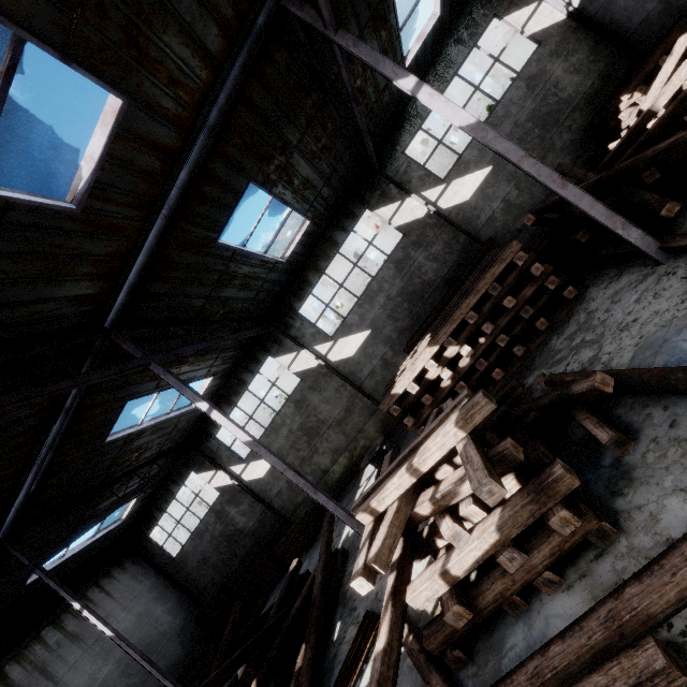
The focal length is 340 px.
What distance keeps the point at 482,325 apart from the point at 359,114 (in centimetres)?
664

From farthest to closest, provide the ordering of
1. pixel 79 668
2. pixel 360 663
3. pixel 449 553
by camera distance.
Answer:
pixel 79 668
pixel 360 663
pixel 449 553

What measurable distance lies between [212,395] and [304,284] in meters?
7.13

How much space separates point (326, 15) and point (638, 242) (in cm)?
674

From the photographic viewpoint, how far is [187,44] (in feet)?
18.5

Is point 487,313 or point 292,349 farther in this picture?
point 292,349

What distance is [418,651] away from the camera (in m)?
4.70

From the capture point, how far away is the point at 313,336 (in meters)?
15.9

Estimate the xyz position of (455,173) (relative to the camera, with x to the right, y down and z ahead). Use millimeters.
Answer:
(4452, -6753, 13633)

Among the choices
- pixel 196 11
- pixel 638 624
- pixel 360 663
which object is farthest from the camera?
pixel 360 663

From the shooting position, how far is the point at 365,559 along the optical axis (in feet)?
14.6

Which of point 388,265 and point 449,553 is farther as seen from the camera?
point 388,265

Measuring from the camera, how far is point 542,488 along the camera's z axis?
11.9 ft

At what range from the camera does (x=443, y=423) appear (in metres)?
4.59

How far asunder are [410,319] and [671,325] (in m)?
10.2

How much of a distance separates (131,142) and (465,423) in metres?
6.96

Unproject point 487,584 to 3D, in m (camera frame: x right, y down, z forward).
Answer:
(1.71, 2.85, 4.06)

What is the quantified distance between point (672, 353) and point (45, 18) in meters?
8.62

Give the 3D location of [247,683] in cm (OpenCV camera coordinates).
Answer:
(-177, 627, 634)

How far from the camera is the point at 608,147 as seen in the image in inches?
444

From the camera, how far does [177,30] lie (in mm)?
5340

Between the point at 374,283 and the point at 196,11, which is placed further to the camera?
the point at 374,283

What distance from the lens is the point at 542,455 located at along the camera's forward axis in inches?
159
